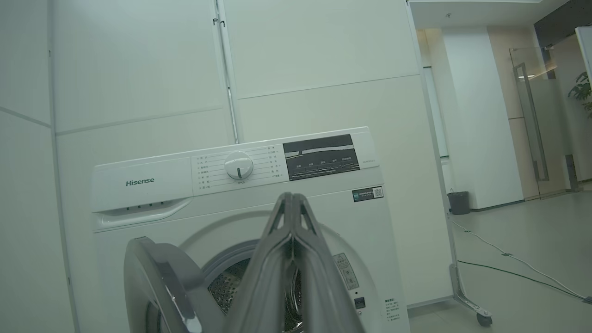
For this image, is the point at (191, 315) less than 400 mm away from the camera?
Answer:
Yes.
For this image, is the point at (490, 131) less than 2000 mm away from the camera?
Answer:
No.
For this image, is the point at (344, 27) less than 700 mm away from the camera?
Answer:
No.
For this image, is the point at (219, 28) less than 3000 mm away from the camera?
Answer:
Yes.
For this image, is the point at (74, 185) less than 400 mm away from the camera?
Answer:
No.
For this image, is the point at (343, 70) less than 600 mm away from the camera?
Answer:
No.
